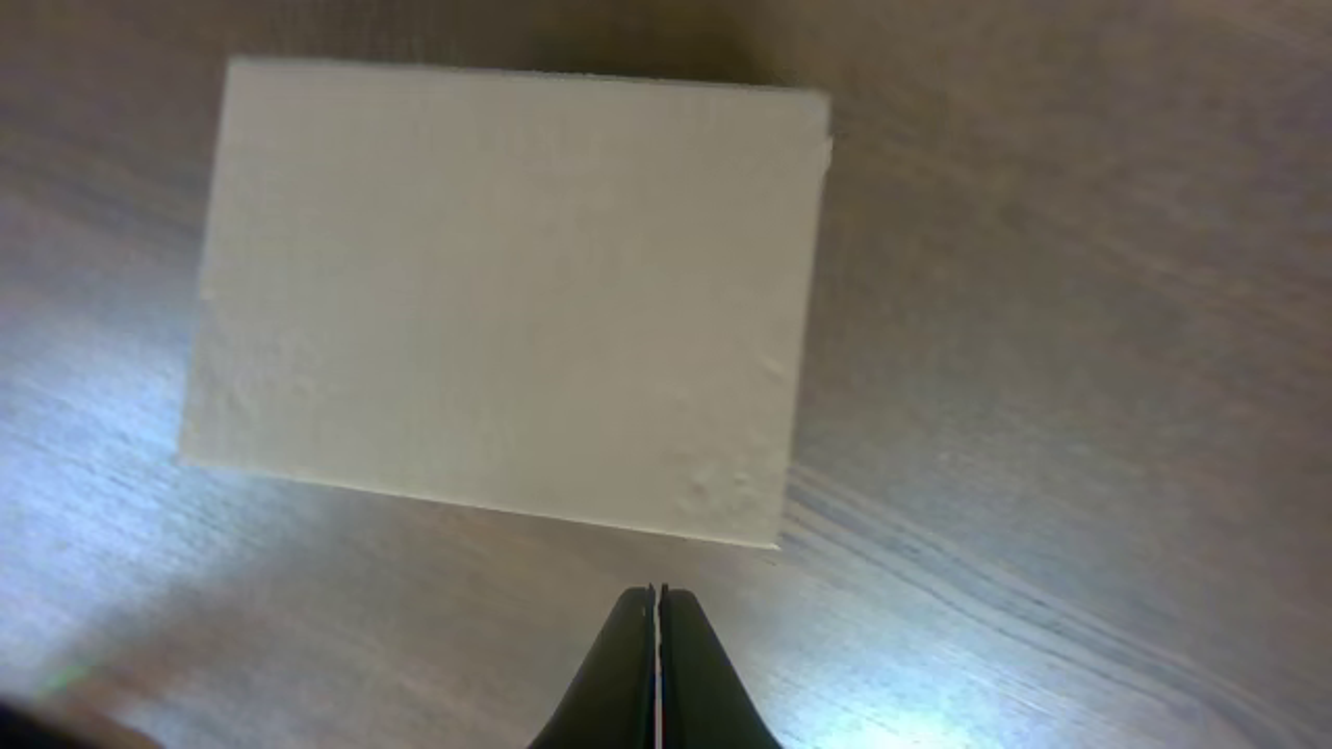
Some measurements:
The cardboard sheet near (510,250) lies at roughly 20.8 cm from the camera.
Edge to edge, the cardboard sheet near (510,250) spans 13.4 cm.
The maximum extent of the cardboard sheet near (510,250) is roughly 19.2 cm.
